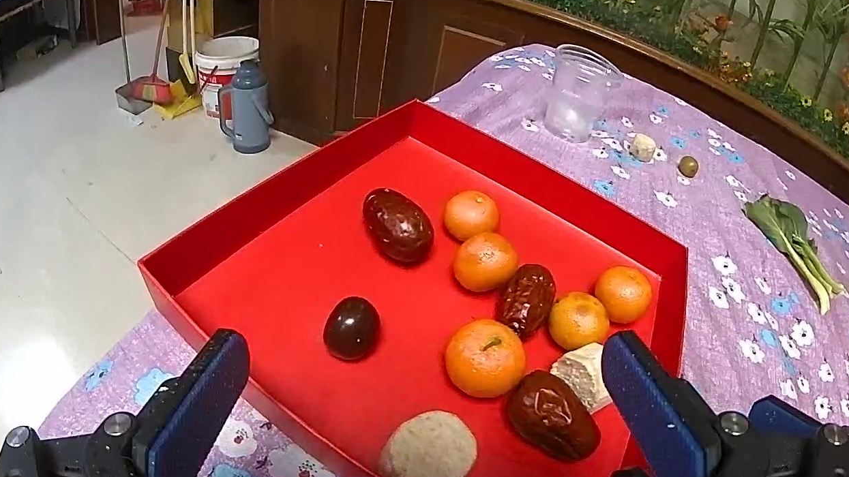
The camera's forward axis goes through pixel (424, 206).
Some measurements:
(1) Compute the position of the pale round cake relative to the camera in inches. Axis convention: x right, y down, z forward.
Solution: (0.0, 3.2, 5.1)
